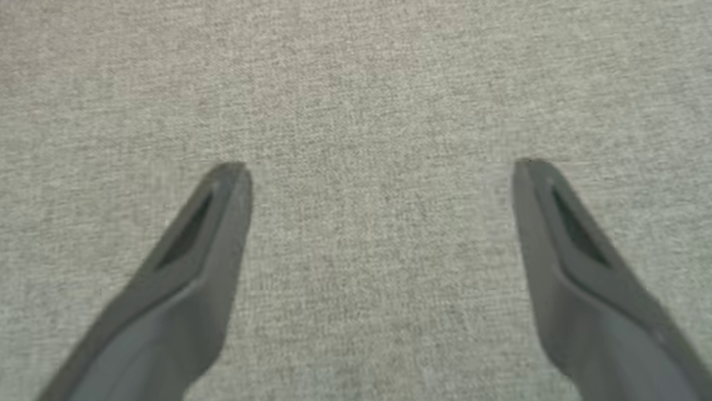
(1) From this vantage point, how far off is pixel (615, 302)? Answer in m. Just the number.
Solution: 0.080
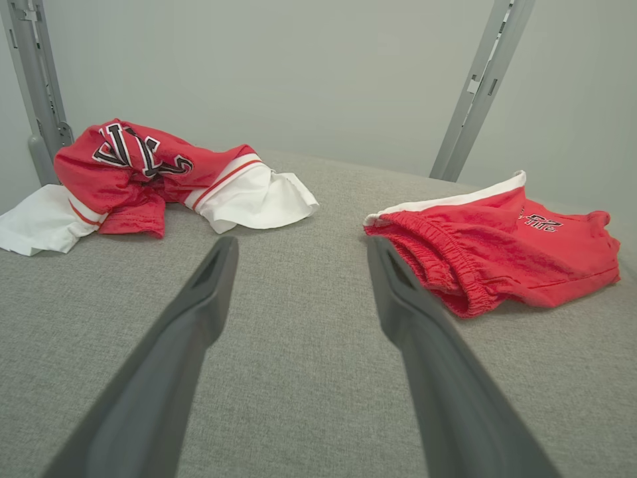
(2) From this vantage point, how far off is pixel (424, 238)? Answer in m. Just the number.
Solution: 0.286
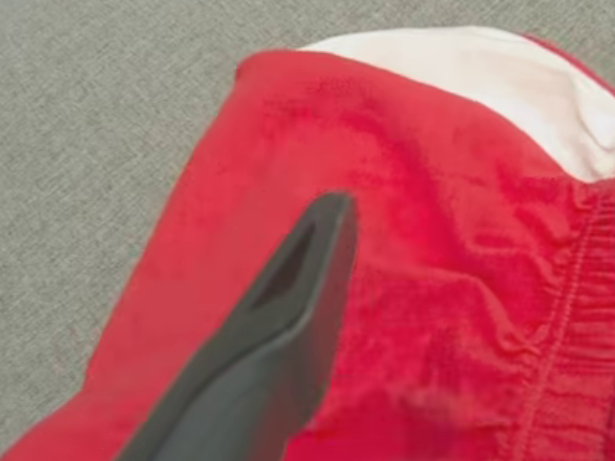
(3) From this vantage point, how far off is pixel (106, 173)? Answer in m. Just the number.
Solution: 0.275
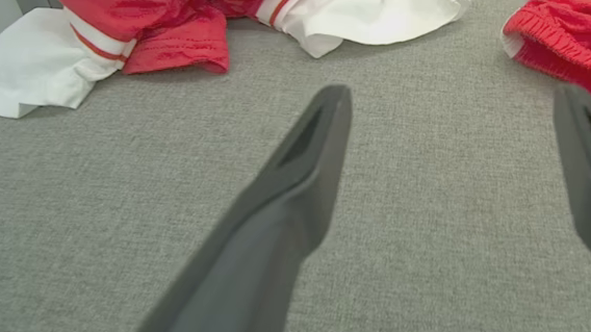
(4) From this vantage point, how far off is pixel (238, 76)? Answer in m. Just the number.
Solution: 0.308
